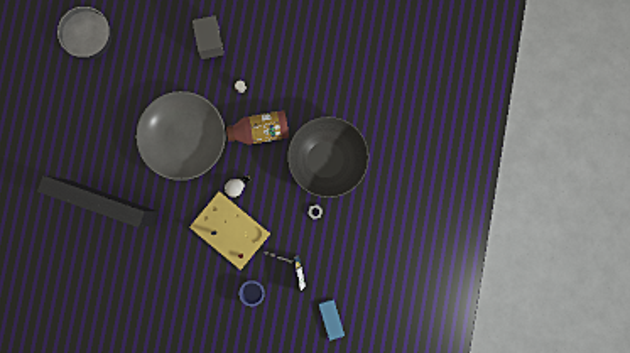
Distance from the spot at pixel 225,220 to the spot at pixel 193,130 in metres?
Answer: around 0.19 meters
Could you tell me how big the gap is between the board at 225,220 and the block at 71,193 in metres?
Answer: around 0.07 meters
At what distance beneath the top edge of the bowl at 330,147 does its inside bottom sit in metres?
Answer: around 0.06 meters
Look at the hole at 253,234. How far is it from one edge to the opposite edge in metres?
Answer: around 0.03 meters
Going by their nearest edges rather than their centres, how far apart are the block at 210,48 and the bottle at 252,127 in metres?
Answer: around 0.14 meters
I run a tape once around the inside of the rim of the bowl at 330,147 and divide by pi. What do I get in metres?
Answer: around 0.15 meters
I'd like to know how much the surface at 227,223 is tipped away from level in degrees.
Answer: around 0 degrees
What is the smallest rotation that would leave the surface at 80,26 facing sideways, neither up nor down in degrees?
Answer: around 90 degrees
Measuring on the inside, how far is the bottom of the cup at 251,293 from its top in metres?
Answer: around 0.03 meters
